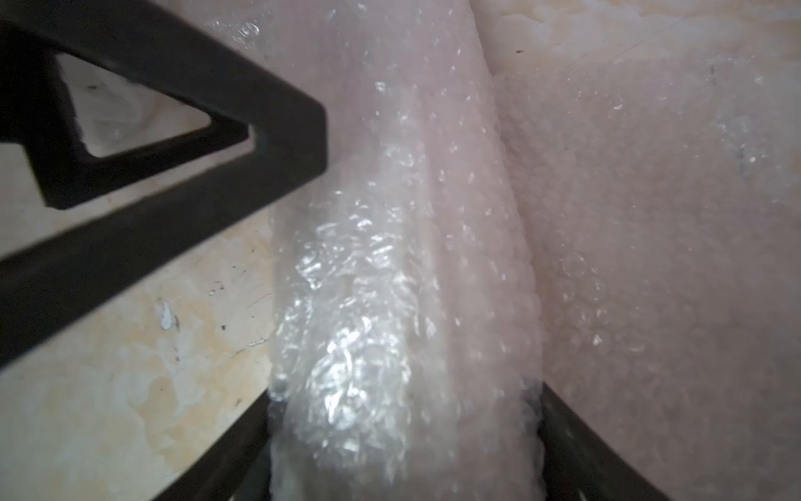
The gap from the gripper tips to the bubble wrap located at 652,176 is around 16.1 centimetres.
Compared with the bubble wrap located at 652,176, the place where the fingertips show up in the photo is lower.
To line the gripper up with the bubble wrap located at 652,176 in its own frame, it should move 12.8 centimetres to the right and 5.4 centimetres up.
